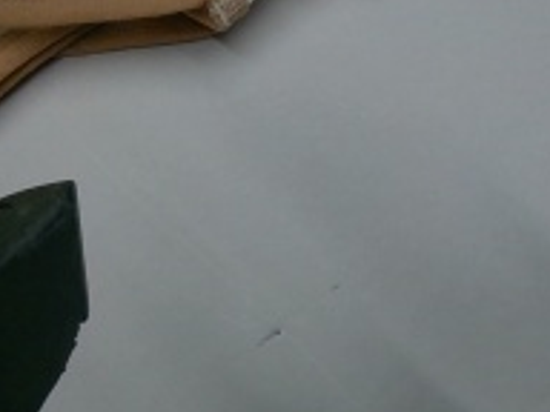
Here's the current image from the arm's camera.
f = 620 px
(1) Which is the far one, the spot at pixel column 362, row 313 or the spot at pixel column 147, row 141?
Solution: the spot at pixel column 147, row 141
(2) Which is the far one, the spot at pixel column 210, row 198 or the spot at pixel column 52, row 55?
Solution: the spot at pixel column 52, row 55
(3) Guess how far the spot at pixel column 147, row 310 is from the lens.
Solution: approximately 14.9 cm
